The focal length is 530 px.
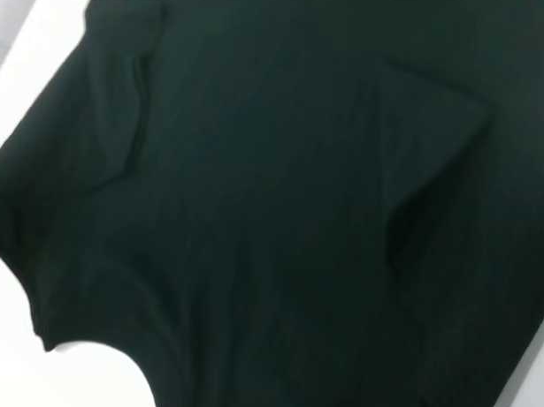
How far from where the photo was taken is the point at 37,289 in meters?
0.45

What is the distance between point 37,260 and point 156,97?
0.568ft

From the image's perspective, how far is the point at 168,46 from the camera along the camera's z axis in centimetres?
45.4

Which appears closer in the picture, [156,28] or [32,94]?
[156,28]

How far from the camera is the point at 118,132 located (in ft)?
1.48

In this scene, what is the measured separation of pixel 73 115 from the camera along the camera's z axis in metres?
0.49

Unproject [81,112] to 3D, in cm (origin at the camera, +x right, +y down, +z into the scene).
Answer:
(-17.0, -8.2, 48.8)

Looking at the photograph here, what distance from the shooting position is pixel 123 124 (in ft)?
1.47

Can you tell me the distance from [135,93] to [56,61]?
0.20 metres

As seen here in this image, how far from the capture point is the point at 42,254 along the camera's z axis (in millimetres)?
464

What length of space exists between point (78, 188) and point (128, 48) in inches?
5.13

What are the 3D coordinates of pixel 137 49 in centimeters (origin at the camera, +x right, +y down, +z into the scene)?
(-11.7, -13.4, 47.2)

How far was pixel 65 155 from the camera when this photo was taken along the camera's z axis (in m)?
0.48

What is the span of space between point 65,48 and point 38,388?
0.36 m

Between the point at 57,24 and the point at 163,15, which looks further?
the point at 57,24

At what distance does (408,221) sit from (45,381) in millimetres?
297

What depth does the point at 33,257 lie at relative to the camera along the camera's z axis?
46.9cm

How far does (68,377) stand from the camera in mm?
394

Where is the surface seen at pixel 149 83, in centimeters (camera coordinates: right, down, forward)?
(-10.2, -10.0, 45.2)

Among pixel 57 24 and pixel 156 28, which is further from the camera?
pixel 57 24
